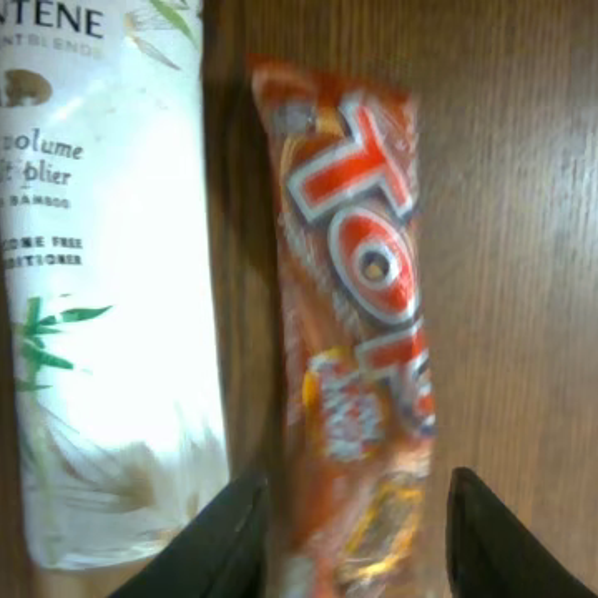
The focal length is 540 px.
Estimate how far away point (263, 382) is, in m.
0.169
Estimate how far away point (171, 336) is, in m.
0.121
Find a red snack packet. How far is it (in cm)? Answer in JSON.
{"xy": [338, 122], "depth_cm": 13.5}
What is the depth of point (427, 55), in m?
0.167
